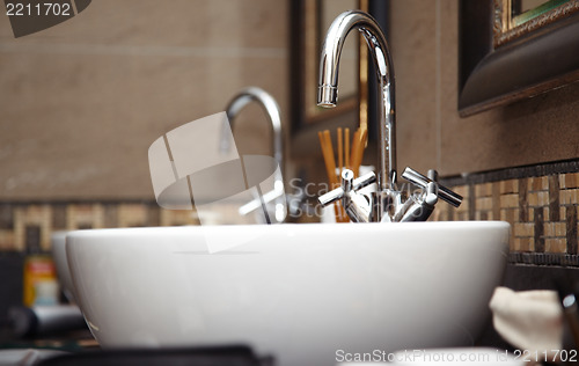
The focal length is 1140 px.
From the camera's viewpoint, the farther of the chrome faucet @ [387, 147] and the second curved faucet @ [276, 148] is the second curved faucet.
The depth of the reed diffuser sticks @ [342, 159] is 1.48 meters.
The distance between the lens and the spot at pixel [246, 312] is 1.05 meters.
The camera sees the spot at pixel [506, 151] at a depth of 1.34 meters.
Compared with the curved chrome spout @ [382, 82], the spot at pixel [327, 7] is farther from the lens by 0.69 meters.
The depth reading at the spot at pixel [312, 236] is 1.04 meters.
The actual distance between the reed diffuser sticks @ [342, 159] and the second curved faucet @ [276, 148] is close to 0.45 meters.
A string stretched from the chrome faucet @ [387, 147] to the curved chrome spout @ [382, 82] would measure 0.08 meters.
